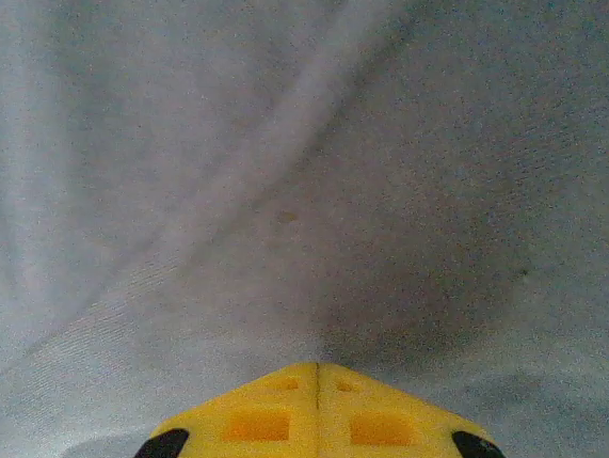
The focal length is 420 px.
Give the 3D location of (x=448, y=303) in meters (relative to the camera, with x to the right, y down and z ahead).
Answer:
(0.032, 0.016, 0.091)

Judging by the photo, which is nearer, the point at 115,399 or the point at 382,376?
the point at 382,376

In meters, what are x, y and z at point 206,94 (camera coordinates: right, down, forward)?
(-0.021, -0.029, 0.092)

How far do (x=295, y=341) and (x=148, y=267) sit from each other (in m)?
0.046

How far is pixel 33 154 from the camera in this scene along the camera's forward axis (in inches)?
4.52

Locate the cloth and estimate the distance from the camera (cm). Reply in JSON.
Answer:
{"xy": [294, 138], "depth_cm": 8.9}

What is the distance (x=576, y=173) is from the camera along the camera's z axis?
0.242 ft

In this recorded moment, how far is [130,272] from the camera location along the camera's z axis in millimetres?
119

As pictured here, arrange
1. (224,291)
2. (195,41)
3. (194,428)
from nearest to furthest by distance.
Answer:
(194,428)
(195,41)
(224,291)

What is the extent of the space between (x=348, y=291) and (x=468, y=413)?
0.043m

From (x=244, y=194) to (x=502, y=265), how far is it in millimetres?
58

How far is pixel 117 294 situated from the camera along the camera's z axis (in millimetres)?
122

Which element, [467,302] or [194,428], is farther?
[467,302]

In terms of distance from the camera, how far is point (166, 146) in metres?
0.100

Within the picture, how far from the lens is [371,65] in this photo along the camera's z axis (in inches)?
3.09

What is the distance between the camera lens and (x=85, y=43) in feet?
0.318

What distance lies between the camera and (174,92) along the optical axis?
94 mm

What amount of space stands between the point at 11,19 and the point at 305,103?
0.076 m
